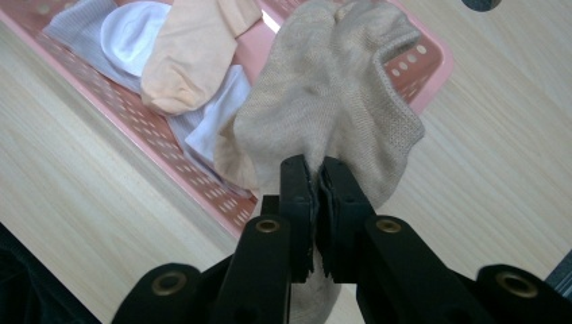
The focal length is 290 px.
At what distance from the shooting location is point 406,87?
26.0cm

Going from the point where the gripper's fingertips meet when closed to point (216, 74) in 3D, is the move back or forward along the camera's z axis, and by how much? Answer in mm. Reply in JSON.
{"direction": "forward", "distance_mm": 154}

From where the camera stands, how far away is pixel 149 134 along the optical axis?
236 mm

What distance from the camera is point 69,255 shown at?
28.5cm

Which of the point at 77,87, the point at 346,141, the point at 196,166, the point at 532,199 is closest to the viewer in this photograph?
the point at 346,141

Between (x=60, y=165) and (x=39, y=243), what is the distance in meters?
0.08

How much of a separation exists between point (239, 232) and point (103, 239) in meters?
0.17

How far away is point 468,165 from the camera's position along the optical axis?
0.30 meters

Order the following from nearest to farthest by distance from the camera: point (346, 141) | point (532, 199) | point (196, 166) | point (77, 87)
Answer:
point (346, 141) < point (77, 87) < point (196, 166) < point (532, 199)

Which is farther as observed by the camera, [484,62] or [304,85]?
[484,62]

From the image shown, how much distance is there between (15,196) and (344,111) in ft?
1.12

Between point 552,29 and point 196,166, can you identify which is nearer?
point 196,166

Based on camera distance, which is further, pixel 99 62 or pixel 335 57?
pixel 99 62

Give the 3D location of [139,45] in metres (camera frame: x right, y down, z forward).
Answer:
(-0.143, -0.115, 0.287)

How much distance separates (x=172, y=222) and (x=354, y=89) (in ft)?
0.80

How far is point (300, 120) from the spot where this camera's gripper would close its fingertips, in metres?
0.02

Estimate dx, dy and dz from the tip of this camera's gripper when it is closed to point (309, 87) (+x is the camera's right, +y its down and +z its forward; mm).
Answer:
(1, -36, 5)

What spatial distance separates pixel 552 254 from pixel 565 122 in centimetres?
13.7

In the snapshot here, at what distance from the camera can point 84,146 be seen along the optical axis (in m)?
0.29

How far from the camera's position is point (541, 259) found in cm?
29.6

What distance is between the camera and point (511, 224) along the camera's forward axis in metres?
0.30

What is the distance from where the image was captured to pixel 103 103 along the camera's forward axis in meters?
0.21

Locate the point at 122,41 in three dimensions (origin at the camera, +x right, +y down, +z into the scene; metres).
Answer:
(-0.158, -0.117, 0.282)

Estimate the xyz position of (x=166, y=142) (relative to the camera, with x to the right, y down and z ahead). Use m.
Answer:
(-0.105, -0.017, 0.258)

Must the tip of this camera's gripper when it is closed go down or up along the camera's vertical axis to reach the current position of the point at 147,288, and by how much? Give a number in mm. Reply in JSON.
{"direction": "down", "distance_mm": 17}

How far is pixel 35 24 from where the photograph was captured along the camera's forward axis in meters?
0.24

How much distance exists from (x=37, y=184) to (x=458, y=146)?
42.5 centimetres
